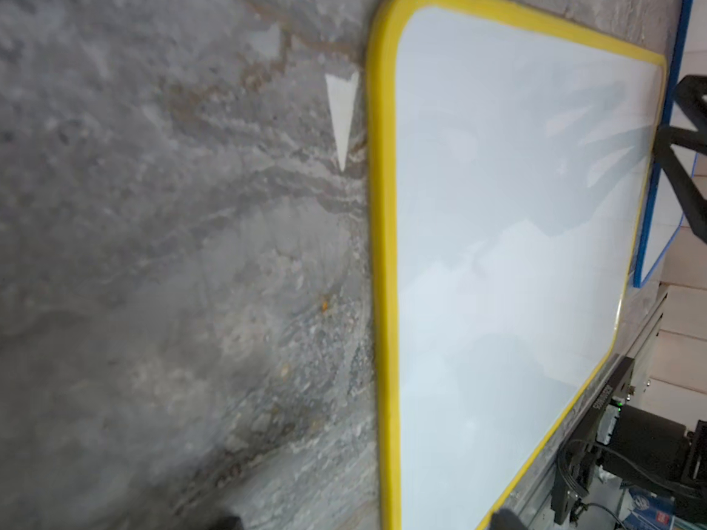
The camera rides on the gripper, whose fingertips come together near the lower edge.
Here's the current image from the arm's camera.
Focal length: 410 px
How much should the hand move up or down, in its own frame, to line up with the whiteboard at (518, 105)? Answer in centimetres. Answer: up 8
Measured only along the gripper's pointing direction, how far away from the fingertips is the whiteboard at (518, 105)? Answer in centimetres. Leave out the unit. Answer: 10
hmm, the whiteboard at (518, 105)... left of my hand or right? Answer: right
